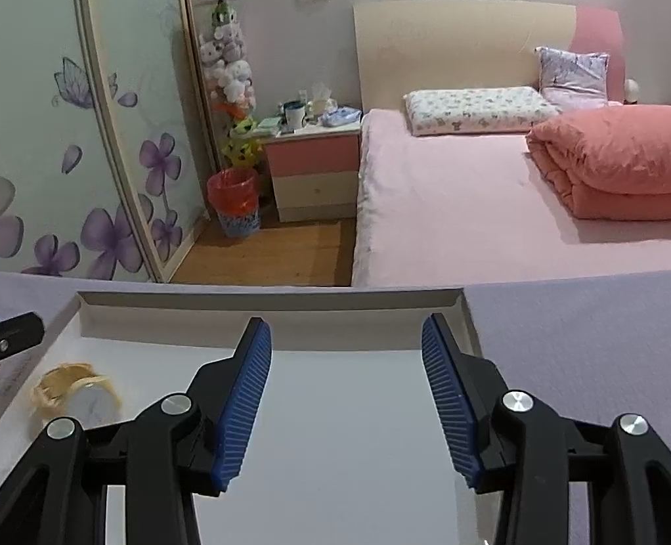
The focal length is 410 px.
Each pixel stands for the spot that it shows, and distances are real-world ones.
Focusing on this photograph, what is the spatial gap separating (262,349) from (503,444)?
0.232 ft

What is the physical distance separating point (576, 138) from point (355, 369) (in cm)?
99.6

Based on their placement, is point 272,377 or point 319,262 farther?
point 319,262

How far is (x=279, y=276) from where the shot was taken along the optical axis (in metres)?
1.673

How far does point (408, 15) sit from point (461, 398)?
2033 millimetres

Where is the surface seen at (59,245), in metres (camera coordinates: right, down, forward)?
(-0.887, -0.060, 1.083)

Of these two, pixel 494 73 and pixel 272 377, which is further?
pixel 494 73

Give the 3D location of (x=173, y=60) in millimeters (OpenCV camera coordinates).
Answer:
(-815, -1018, 1682)

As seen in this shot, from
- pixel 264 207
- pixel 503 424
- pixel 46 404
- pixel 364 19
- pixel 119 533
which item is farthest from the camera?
pixel 264 207

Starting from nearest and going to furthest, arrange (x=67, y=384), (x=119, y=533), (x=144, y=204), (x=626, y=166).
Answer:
(x=119, y=533) < (x=67, y=384) < (x=626, y=166) < (x=144, y=204)

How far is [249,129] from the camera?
1906mm

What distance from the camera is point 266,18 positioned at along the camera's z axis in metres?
1.758

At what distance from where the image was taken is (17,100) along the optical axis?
83.6 cm

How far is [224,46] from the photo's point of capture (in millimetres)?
1679

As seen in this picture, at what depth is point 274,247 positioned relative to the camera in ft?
6.123

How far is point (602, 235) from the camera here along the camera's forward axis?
34.37 inches

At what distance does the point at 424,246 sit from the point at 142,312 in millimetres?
738

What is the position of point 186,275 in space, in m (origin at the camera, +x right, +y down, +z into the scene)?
(-0.674, 0.024, 1.754)

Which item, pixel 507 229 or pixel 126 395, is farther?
pixel 507 229

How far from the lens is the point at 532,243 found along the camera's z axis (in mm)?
890

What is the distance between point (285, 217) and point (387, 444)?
1858 millimetres

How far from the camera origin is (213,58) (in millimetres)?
1706

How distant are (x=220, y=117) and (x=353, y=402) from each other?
2032 mm
